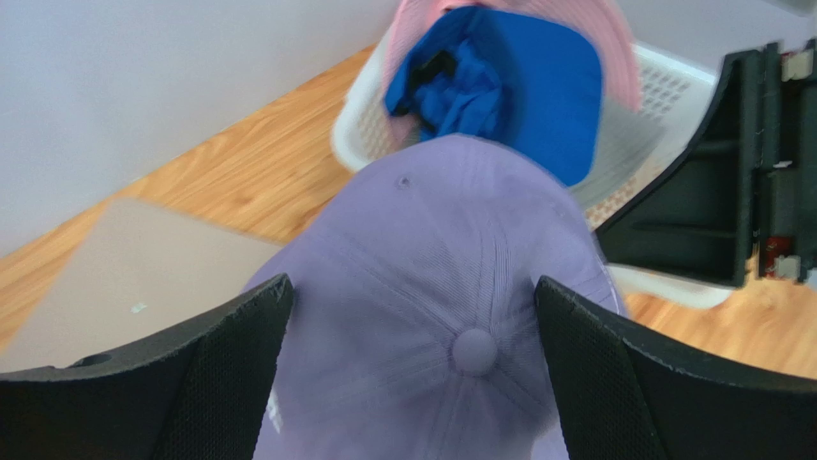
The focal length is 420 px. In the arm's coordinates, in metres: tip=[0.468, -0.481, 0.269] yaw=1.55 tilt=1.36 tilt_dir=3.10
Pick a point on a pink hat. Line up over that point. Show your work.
Pink hat: at (605, 34)
Going straight down, the gripper lands at: (412, 286)
Offset right in the picture ≈ 0.196 m
Offset up in the picture ≈ 0.309 m
Picture right, in the arm's axes = (cos(yaw), sin(yaw)) = (cos(1.55), sin(1.55)) = (0.021, 1.000)
Picture up, in the arm's axes = (-sin(yaw), cos(yaw)) = (-1.000, 0.021)
Move = offset right × picture right + offset up × picture up = 0.196 × (0.021, 1.000) + 0.309 × (-1.000, 0.021) = (-0.305, 0.202) m
Target = tip + move = (0.468, -0.481) + (-0.305, 0.202) = (0.163, -0.279) m
Distance to move = √((-0.305)² + 0.202²) = 0.366 m
Lined up already (within 0.02 m)? 0.366 ≥ 0.02, so no
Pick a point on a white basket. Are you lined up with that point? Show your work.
White basket: at (676, 87)
Going straight down, the gripper lands at: (412, 286)
Offset right in the picture ≈ 0.287 m
Offset up in the picture ≈ 0.285 m
Picture right, in the arm's axes = (cos(yaw), sin(yaw)) = (cos(1.55), sin(1.55)) = (0.021, 1.000)
Picture up, in the arm's axes = (-sin(yaw), cos(yaw)) = (-1.000, 0.021)
Move = offset right × picture right + offset up × picture up = 0.287 × (0.021, 1.000) + 0.285 × (-1.000, 0.021) = (-0.279, 0.293) m
Target = tip + move = (0.468, -0.481) + (-0.279, 0.293) = (0.189, -0.188) m
Distance to move = √((-0.279)² + 0.293²) = 0.405 m
Lined up (within 0.02 m)? 0.405 ≥ 0.02, so no
